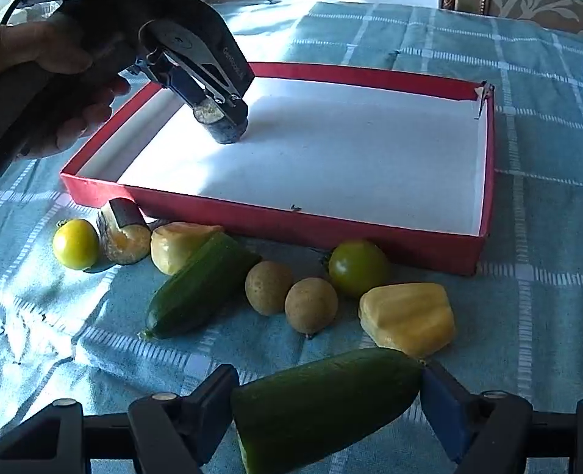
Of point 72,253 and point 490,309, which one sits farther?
point 72,253

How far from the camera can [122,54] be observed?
0.763ft

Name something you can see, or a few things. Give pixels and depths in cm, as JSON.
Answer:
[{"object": "yellow tomato", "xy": [76, 244], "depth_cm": 28.9}, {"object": "cucumber", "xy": [200, 283], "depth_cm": 25.1}, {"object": "dark chunk", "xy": [125, 231], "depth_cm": 28.6}, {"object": "box", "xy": [285, 218], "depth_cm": 27.7}, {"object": "green tomato", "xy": [358, 268], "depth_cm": 24.9}]

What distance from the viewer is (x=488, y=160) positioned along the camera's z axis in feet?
0.964

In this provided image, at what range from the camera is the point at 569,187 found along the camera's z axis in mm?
315

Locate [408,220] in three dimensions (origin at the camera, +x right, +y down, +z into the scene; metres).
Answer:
(0.078, -0.011, 0.301)

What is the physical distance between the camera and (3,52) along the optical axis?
0.568 feet

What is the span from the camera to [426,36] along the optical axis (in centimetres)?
52.5

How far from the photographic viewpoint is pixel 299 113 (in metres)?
0.401

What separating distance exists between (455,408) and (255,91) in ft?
1.281

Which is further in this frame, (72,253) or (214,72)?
(72,253)

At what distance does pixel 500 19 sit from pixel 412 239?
0.524 metres

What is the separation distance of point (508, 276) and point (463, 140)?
0.460 feet

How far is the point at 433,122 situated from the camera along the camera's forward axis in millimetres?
375

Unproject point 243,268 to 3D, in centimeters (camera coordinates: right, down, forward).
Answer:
(-2.8, 1.8, 26.1)

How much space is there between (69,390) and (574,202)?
374 millimetres

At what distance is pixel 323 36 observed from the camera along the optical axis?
1.756 feet
